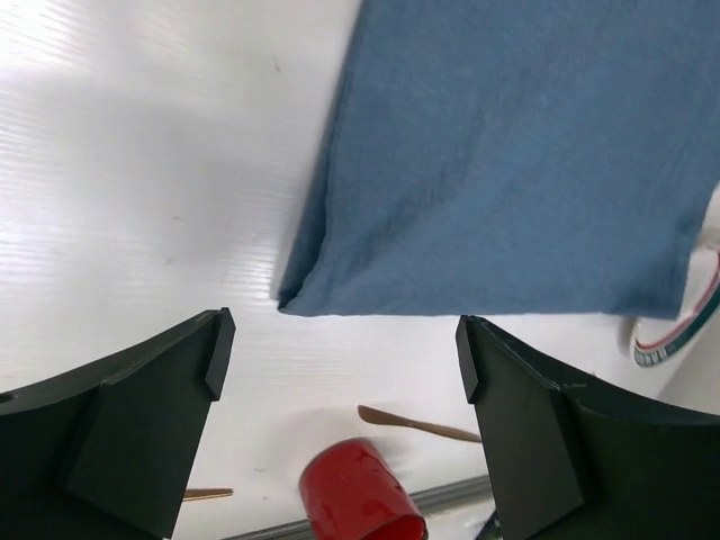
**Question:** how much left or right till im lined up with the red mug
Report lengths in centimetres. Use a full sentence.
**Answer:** Seen from the wrist camera, the red mug is offset from the fingertips by 0.1 centimeters right.

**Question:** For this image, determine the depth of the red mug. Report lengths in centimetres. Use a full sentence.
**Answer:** The range from the camera to the red mug is 35.5 centimeters.

